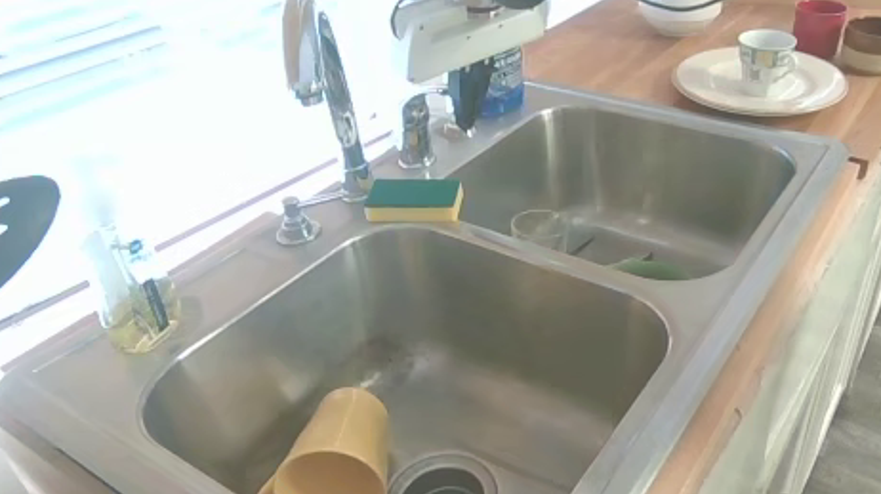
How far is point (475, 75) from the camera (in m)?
0.842
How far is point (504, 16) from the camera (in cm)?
81.0
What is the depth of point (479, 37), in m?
0.798
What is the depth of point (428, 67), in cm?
77.0
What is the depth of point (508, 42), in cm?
83.4
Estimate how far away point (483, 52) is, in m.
0.815
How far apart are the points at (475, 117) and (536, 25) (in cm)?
12.6
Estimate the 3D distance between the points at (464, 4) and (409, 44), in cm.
7.2
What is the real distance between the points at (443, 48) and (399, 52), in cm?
4.7
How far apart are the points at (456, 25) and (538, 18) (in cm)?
11.7
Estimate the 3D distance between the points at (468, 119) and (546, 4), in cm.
15.6
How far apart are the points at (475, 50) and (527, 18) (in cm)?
7.5
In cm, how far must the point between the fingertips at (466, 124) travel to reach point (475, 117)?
2.0
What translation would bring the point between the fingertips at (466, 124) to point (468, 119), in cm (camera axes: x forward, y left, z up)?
-2.1, -0.5, 0.4
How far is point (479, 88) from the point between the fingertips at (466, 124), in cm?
5.6
